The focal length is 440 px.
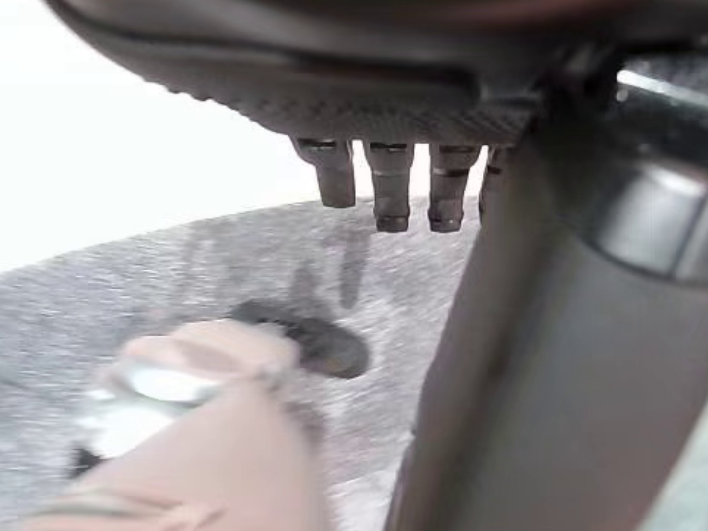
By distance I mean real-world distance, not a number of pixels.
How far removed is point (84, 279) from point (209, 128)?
10.28 inches

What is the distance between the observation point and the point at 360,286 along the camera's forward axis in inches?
26.50

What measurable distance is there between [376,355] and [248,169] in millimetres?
332

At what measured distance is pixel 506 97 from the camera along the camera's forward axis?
0.202 ft

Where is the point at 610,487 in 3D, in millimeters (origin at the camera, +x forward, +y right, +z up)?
(63, 39, -34)

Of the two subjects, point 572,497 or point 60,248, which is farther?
point 60,248

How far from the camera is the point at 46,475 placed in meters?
0.625

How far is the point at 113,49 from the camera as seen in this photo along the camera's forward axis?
0.070 m

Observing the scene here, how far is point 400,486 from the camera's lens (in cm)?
8.9

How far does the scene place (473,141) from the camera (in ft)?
0.238

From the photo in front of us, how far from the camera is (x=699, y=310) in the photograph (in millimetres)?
51

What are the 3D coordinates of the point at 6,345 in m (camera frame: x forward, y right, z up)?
(0.629, -0.435, -0.100)

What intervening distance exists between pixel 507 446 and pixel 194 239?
64.1cm

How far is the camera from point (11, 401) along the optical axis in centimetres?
62.6

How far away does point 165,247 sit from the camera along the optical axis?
651 millimetres

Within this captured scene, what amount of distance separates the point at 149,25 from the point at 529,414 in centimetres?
7.6

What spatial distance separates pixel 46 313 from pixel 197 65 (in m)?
0.682

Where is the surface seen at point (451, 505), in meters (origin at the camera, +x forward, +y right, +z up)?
(0.071, 0.016, -0.039)

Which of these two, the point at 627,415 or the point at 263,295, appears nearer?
the point at 627,415

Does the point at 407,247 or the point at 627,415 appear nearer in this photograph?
the point at 627,415

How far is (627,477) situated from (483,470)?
2.1 cm
